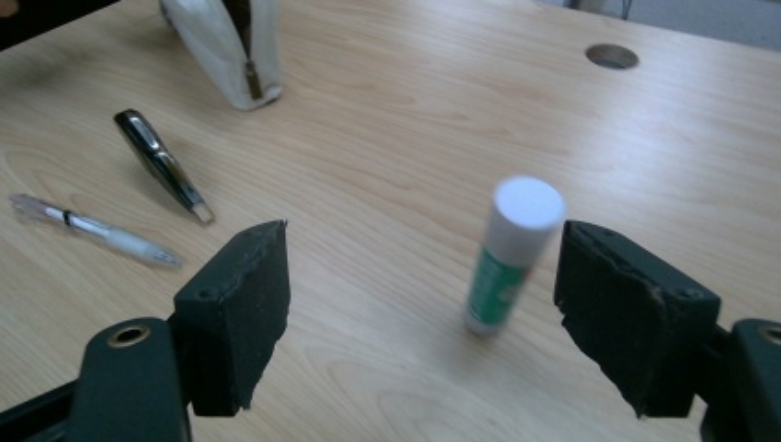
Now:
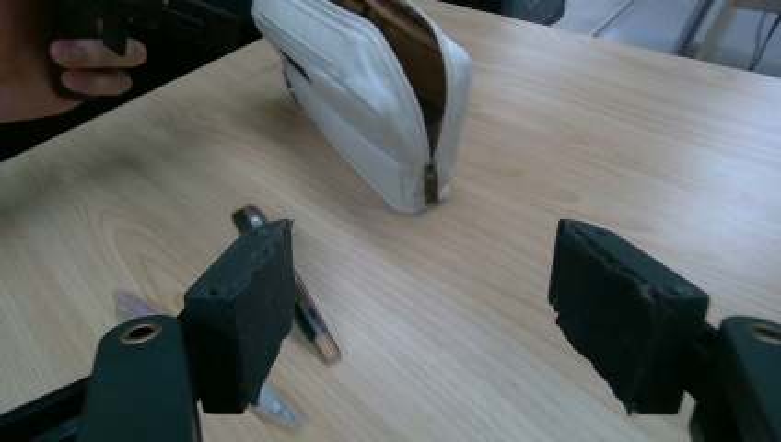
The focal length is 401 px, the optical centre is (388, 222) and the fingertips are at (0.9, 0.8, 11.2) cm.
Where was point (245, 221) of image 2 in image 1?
[126, 120]
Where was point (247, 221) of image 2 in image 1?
[128, 120]
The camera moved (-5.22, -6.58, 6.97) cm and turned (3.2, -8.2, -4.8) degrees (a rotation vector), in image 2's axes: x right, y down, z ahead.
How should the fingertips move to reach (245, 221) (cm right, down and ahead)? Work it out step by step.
In image 1: (126, 120)
Lens distortion: small
Corrected for the turn = (126, 120) rotated by (-3.2, 8.2, 4.8) degrees = (212, 133)
Disparity in y = 133 − 221 = -88 px
Pixels from centre = 133 − 222 = -89 px
Depth = (focal length × move down − pixels from centre × move ahead) / disparity = (401 × (-6.58) − (-89) × 6.97) / (-88) = (-2638.58 − (-620.33)) / (-88) = -2018.25 / (-88) = 22.9 cm
Right of the camera = (x − centre x) × depth / focal length = (245 − 388) × 22.9 / 401 = -8.2 cm
Down from the camera = (y − centre y) × depth / focal length = (221 − 222) × 22.9 / 401 = -0.1 cm
Offset = (right, down, depth) − fingertips = (-8.2, -0.1, 22.9) − (0.9, 0.8, 11.2) = (-9.1, -0.9, 11.7) cm
If I closed now, would that point be between the fingertips? no
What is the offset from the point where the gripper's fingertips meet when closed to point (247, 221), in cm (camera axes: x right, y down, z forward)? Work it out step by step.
In image 1: (128, 120)
Lens distortion: small
Corrected for the turn = (128, 120) rotated by (-3.2, 8.2, 4.8) degrees = (213, 133)
Disparity in y = 133 − 221 = -88 px
Pixels from centre = 133 − 222 = -89 px
Depth = (focal length × move down − pixels from centre × move ahead) / disparity = (401 × (-6.58) − (-89) × 6.97) / (-88) = (-2638.58 − (-620.33)) / (-88) = -2018.25 / (-88) = 22.9 cm
Right of the camera = (x − centre x) × depth / focal length = (247 − 388) × 22.9 / 401 = -8.1 cm
Down from the camera = (y − centre y) × depth / focal length = (221 − 222) × 22.9 / 401 = -0.1 cm
Offset = (right, down, depth) − fingertips = (-8.1, -0.1, 22.9) − (0.9, 0.8, 11.2) = (-9.0, -0.9, 11.7) cm
If I closed now, would that point be between the fingertips? no
